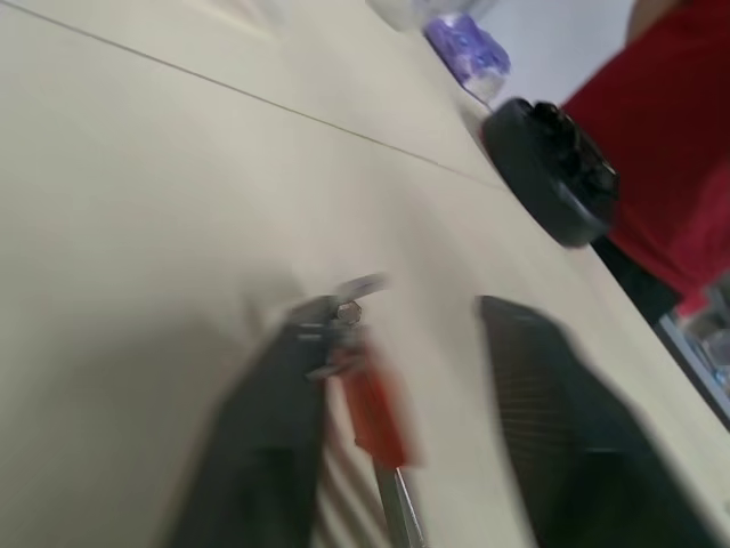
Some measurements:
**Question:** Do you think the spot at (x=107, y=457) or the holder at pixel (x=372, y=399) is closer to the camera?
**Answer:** The closer one is the spot at (x=107, y=457).

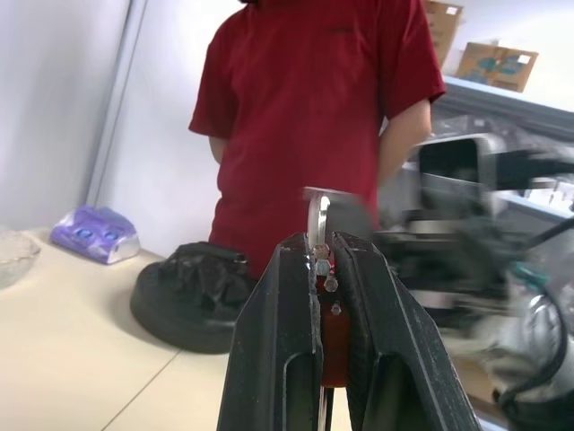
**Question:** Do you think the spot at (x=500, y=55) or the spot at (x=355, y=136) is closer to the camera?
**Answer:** The closer one is the spot at (x=355, y=136).

